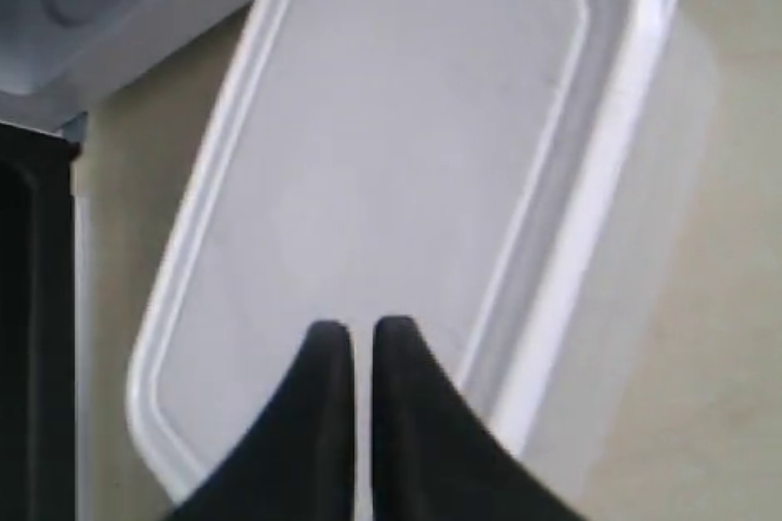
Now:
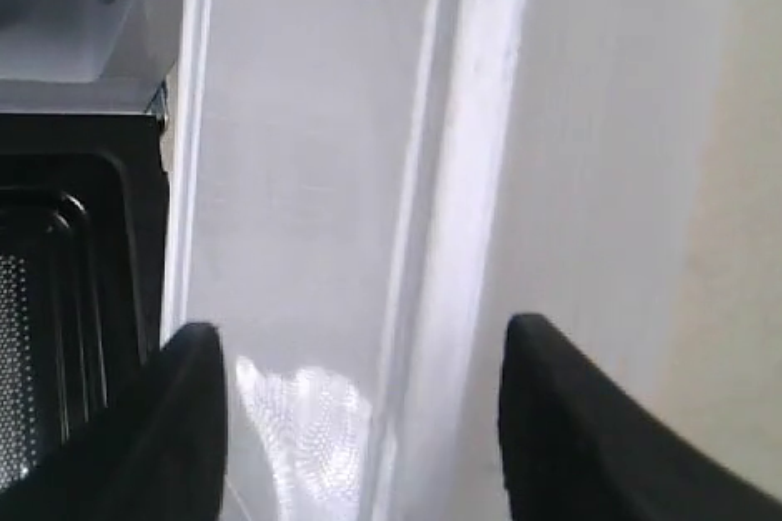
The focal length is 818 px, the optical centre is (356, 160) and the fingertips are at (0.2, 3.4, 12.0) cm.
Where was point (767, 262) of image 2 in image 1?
[707, 331]
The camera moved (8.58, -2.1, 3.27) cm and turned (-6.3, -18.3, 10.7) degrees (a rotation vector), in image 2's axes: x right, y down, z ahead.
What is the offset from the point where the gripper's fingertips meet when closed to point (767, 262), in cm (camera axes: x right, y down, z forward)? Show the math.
Same point in image 1: (707, 331)
Lens distortion: small
Without the rotation = (707, 331) rotated by (6.3, 18.3, -10.7) degrees = (1096, 157)
Parallax in x = 1096 - 767 = 329 px
Pixels from centre = 1096 - 356 = 740 px
Depth = (focal length * move right - pixels from centre * move ahead) / parallax = (818 * 8.58 - 740 * 3.27) / 329 = (7018.44 - 2419.8) / 329 = 4598.64 / 329 = 14.0 cm
Right of the camera = (x - centre x) * depth / focal length = (767 - 356) * 14.0 / 818 = 7.0 cm
Down from the camera = (y - centre y) * depth / focal length = (262 - 160) * 14.0 / 818 = 1.7 cm
Offset = (right, down, depth) - fingertips = (7.0, 1.7, 14.0) - (0.2, 3.4, 12.0) = (6.8, -1.7, 2.0) cm
If I closed now, would that point be between the fingertips? no
